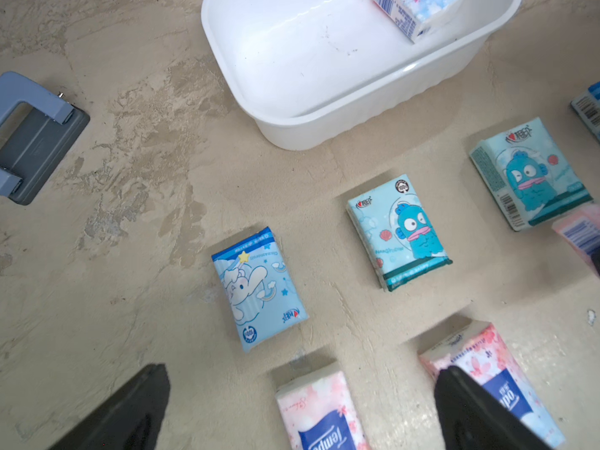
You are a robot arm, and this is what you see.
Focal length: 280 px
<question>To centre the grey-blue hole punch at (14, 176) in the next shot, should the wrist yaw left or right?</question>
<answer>Left.</answer>
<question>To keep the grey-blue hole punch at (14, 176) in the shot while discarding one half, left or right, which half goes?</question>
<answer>Right.</answer>
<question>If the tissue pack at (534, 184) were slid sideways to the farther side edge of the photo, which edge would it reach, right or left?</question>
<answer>Left.</answer>
